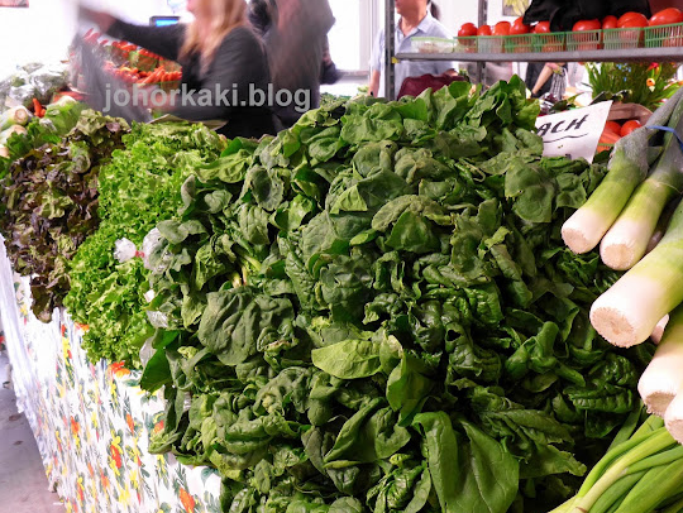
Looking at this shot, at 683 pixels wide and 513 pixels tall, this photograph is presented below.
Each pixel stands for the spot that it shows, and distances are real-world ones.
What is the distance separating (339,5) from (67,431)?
23.3 ft

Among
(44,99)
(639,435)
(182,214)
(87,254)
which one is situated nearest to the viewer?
(639,435)

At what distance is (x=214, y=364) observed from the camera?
126 centimetres

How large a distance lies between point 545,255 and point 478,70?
414 centimetres

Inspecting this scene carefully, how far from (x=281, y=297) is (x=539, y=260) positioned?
0.44 meters

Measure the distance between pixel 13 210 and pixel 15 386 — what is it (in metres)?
1.45

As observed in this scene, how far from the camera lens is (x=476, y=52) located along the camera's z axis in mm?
4271

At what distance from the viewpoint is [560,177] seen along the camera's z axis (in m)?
1.06

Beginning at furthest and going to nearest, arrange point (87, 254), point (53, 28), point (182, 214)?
point (53, 28) → point (87, 254) → point (182, 214)

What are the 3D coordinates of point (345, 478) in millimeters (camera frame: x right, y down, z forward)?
(6, 318, 970)

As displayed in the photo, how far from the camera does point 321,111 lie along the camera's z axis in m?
1.31

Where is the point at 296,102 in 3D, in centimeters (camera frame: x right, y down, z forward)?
(-26, -90, 396)

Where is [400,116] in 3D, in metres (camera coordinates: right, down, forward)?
(0.11, -0.26, 1.26)

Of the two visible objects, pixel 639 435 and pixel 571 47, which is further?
pixel 571 47

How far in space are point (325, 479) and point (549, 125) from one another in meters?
0.77

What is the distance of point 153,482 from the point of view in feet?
5.19

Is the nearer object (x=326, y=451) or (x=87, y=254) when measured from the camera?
(x=326, y=451)

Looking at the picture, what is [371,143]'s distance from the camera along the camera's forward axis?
1.16 meters

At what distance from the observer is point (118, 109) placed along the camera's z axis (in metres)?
4.02

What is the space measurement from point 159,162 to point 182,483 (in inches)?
39.3

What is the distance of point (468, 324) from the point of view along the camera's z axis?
3.11 feet

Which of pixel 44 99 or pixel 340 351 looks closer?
pixel 340 351

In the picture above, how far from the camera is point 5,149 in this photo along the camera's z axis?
345cm
